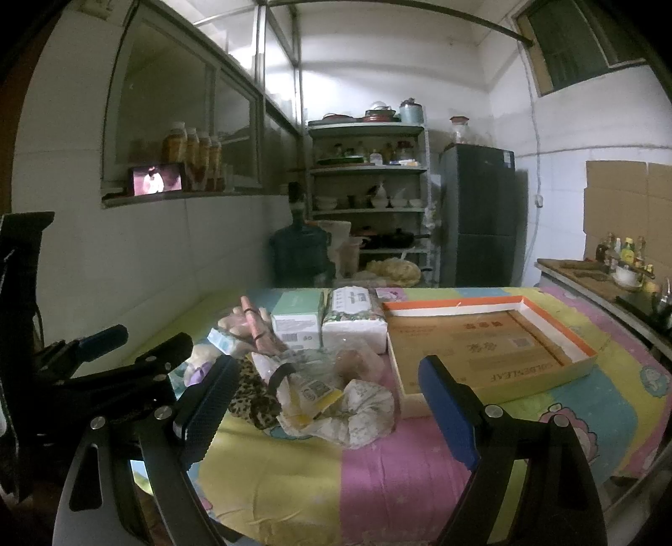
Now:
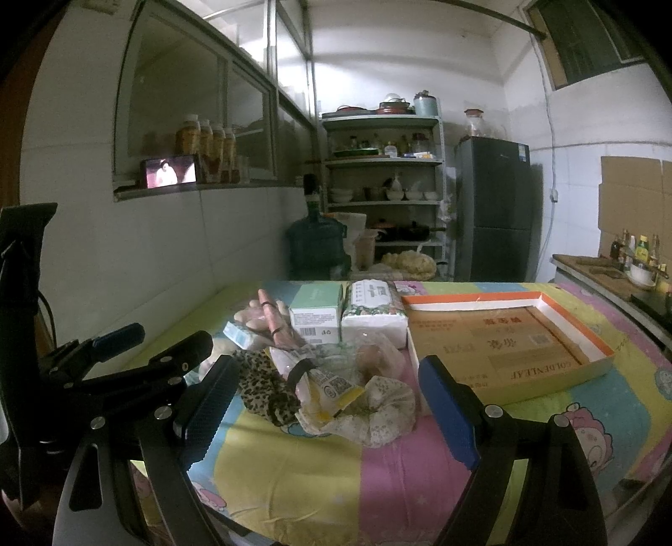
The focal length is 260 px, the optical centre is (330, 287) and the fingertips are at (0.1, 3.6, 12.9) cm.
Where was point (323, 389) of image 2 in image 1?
[303, 392]
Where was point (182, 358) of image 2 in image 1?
[165, 357]
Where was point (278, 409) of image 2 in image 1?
[260, 412]
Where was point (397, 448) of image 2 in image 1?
[376, 449]
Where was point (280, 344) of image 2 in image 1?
[262, 349]
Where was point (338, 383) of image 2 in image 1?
[317, 386]
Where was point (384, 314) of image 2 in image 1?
[364, 320]
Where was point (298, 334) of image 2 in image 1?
[280, 339]
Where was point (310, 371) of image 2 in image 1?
[290, 375]
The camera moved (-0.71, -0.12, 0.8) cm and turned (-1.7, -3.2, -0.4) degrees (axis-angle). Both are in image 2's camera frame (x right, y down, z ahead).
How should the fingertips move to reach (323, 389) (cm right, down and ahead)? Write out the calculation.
In image 1: (303, 392)
Lens distortion: small
Corrected for the turn = (303, 392) rotated by (1.7, 3.2, 0.4) degrees = (317, 383)
Parallax in x = 317 - 323 = -6 px, too small to triangulate
Depth ~ 21.8 cm
Right of the camera ~ -0.6 cm
Down from the camera ~ 9.1 cm
Offset = (right, down, depth) - fingertips = (-0.6, 9.1, 21.8) - (0.1, 3.6, 12.9) = (-0.7, 5.5, 8.9) cm
Would closing now pinch that exact spot? no
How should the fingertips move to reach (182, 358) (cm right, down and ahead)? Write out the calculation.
In image 1: (165, 357)
Lens distortion: too large to triangulate
Depth ~ 12.5 cm
Right of the camera ~ -8.4 cm
Down from the camera ~ 4.0 cm
Offset = (right, down, depth) - fingertips = (-8.4, 4.0, 12.5) - (0.1, 3.6, 12.9) = (-8.5, 0.4, -0.4) cm
Would closing now pinch that exact spot? no
